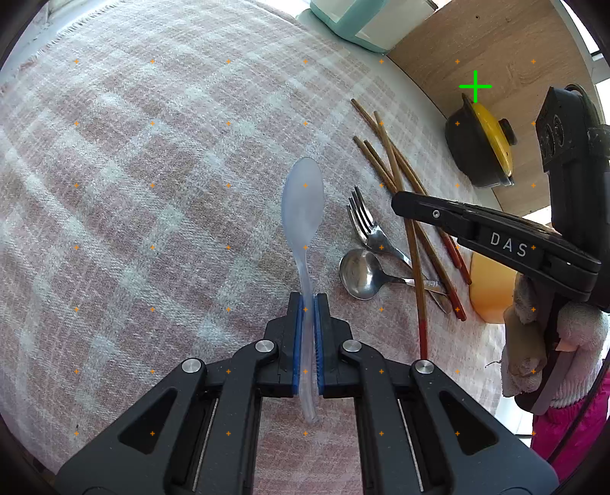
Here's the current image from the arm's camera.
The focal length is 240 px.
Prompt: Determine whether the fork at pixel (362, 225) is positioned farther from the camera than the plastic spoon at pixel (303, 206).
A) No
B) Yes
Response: B

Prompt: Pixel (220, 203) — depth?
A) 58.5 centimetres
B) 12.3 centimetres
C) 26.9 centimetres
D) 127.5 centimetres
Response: B

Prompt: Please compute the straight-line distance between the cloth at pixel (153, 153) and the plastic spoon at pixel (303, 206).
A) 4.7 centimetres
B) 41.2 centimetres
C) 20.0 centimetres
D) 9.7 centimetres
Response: D

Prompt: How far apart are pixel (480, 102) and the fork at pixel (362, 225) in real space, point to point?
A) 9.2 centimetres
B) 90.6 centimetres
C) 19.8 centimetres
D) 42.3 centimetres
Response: D

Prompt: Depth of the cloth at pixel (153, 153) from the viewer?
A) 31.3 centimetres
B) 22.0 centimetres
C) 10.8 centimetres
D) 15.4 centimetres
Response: C

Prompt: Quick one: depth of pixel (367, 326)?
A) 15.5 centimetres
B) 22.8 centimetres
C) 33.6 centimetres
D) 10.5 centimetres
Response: A

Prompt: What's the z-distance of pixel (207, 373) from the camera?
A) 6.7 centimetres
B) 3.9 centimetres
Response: A

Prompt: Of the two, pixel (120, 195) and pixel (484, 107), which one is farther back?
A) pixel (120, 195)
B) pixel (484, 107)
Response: B

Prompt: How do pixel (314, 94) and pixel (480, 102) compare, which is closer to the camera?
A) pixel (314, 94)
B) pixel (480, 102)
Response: A

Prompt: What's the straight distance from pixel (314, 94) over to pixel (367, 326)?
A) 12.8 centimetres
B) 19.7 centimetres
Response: B

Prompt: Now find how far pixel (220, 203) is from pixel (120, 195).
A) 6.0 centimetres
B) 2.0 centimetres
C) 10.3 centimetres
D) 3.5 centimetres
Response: A

